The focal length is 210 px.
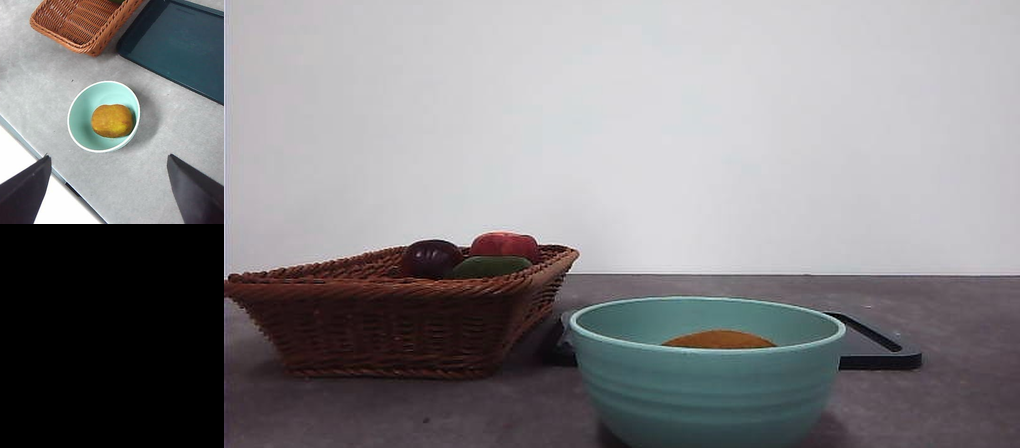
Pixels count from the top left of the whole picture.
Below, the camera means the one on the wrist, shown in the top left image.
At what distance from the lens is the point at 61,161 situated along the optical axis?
380mm

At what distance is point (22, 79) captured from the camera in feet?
1.577

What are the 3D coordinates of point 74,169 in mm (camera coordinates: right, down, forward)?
(-66, 100, 368)

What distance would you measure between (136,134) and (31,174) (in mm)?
275

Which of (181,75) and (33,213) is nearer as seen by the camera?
(33,213)

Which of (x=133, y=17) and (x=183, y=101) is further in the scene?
(x=133, y=17)

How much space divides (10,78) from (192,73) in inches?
15.69

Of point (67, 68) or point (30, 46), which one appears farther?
point (30, 46)

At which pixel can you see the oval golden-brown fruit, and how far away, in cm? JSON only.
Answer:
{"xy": [112, 121], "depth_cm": 33.1}

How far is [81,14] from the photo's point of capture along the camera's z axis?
0.493 m

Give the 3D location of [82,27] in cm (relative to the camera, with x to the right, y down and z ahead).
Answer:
(-6.7, -19.3, 47.8)

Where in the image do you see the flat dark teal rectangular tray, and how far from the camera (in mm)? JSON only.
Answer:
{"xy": [189, 51], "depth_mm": 383}

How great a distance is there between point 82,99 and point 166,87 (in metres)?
0.148

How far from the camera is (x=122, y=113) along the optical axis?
33.4cm

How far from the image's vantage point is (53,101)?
1.426 feet

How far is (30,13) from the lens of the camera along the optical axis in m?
0.560

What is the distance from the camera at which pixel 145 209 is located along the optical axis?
313 mm

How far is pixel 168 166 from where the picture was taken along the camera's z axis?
121 millimetres

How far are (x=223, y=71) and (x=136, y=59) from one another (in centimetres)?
15.3
